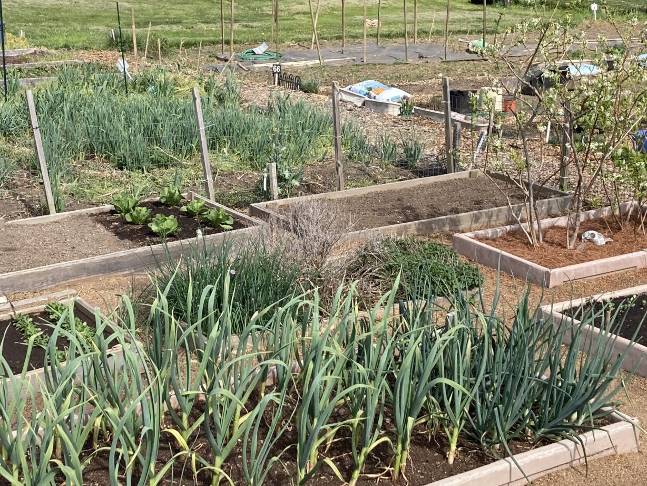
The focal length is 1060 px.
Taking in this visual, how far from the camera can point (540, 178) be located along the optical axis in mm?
9003

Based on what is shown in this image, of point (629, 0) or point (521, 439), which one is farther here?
point (629, 0)

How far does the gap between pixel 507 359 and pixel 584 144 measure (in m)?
3.62

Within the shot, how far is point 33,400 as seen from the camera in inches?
154

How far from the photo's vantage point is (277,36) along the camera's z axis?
16.6m

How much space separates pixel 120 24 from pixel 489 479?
12.9 meters

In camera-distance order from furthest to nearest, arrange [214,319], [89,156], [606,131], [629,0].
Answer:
[629,0] > [89,156] > [606,131] > [214,319]

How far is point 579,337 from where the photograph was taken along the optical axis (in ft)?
18.0

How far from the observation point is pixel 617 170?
767cm

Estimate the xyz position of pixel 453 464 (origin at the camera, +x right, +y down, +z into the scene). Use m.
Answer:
(0.54, 0.92, 4.49)

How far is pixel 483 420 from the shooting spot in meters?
4.42

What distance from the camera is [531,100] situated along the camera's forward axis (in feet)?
41.8

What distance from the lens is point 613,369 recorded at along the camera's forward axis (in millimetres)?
4650

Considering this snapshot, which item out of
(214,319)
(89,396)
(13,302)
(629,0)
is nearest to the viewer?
(89,396)

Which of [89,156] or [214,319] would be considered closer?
[214,319]

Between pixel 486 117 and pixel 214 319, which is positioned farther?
pixel 486 117

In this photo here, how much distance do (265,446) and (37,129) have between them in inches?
172

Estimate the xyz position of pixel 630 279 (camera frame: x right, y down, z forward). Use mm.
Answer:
(1999, 234, 7011)

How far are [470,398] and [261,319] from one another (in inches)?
52.8

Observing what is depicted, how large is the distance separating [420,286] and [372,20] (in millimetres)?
14427

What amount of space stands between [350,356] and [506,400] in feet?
2.23

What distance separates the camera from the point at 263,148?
9236 mm

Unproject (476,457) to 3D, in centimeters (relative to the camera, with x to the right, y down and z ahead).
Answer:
(64, 90, 455)
